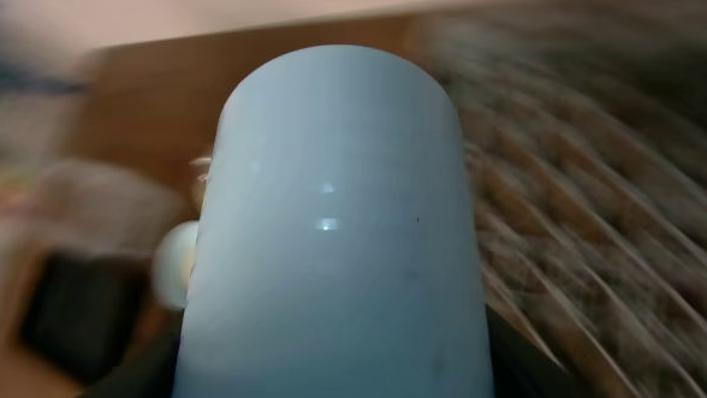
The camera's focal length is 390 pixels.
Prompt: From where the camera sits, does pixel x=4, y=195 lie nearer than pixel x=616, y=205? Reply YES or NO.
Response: NO

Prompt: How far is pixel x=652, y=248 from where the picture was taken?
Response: 354 millimetres

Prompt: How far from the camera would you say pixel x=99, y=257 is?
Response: 696 millimetres

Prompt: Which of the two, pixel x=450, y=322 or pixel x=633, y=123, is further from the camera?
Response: Pixel x=633, y=123

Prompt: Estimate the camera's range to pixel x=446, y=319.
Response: 68 millimetres

